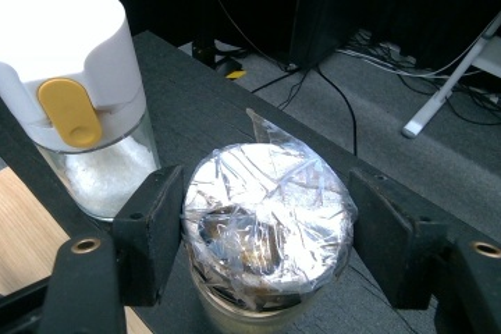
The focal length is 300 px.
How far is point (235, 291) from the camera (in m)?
0.077
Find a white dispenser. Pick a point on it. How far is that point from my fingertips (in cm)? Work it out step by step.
Where the fingertips would meet: at (262, 190), depth ≈ 11.2 cm
White dispenser: at (49, 46), depth ≈ 10.6 cm
Ahead = object depth − fingertip depth = 10.6 − 11.2 = -0.6 cm
Right of the fingertips ≈ -7.6 cm
Down from the fingertips ≈ -5.1 cm
Straight-line distance = √(ahead² + right² + down²) = √((-0.6)² + (-7.6)² + (-5.1)²) = 9.2 cm
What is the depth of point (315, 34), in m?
1.458
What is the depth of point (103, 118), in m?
0.130
